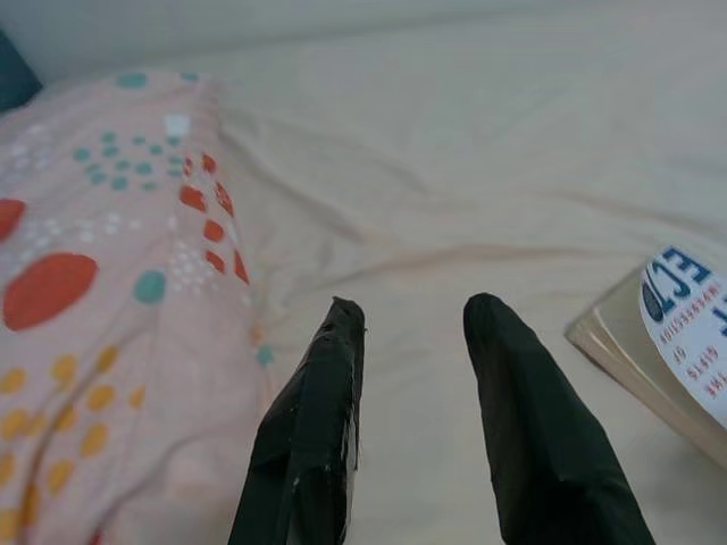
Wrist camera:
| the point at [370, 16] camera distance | 841 millimetres |
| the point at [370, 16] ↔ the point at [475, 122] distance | 383 millimetres |
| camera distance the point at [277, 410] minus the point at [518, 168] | -472 millimetres |
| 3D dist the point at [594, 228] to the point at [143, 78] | 527 millimetres |
